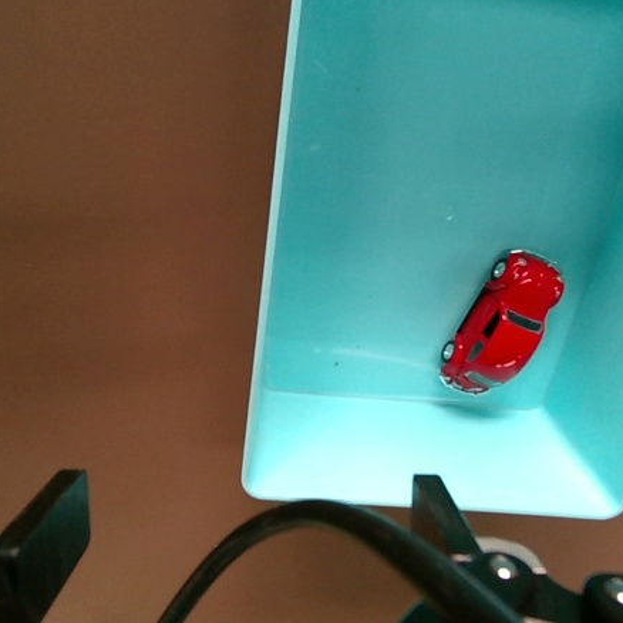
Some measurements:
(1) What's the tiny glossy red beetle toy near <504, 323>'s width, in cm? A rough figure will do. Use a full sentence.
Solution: A gripper closing on the tiny glossy red beetle toy near <504, 323> needs an opening of about 5 cm.
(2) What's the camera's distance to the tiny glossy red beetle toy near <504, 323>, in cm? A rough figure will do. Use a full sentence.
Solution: The distance between the lens and the tiny glossy red beetle toy near <504, 323> is 36 cm.
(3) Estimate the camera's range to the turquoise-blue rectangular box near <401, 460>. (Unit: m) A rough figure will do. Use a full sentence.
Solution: The range from the camera to the turquoise-blue rectangular box near <401, 460> is 0.36 m.
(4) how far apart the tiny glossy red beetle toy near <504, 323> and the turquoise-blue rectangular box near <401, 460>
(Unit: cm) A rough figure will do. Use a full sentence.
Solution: Between the tiny glossy red beetle toy near <504, 323> and the turquoise-blue rectangular box near <401, 460>, the distance is 11 cm.
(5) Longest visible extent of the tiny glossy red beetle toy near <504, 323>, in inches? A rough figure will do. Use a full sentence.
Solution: The physical length of the tiny glossy red beetle toy near <504, 323> comes to roughly 4 in.
